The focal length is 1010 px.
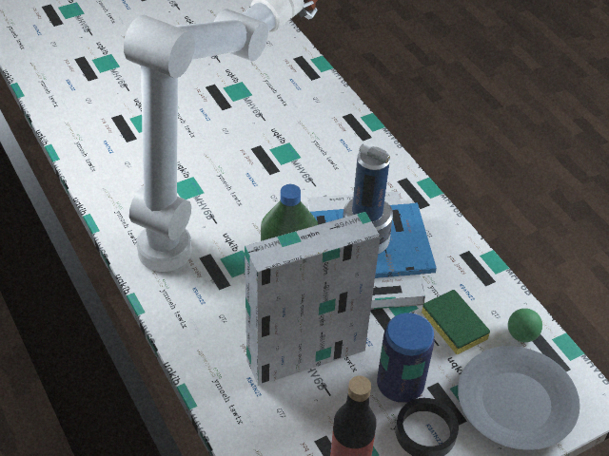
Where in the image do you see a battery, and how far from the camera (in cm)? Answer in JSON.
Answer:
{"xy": [374, 153], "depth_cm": 161.8}

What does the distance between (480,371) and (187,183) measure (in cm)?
65.7

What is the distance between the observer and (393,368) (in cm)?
154.1

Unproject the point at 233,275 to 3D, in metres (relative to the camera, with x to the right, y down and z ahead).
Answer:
(-0.124, 0.084, 1.769)

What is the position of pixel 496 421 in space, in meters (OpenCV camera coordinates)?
(0.300, 0.303, 1.586)

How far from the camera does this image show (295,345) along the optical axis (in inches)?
62.08

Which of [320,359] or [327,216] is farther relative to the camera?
[327,216]

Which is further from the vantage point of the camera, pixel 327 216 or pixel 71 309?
pixel 327 216

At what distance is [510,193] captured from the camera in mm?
2852

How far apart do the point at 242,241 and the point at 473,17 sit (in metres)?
1.863

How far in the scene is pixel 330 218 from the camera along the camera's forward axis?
1.816 m

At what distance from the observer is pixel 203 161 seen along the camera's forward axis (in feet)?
6.416

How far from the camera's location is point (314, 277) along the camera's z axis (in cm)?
146.8

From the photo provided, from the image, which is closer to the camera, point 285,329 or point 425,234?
point 285,329

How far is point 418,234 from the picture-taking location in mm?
1797

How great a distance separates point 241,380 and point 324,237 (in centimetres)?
31.7

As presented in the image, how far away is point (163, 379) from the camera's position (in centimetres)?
240.4

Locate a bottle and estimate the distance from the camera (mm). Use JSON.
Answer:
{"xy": [354, 422], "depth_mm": 1389}

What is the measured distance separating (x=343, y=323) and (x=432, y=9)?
2.068 metres
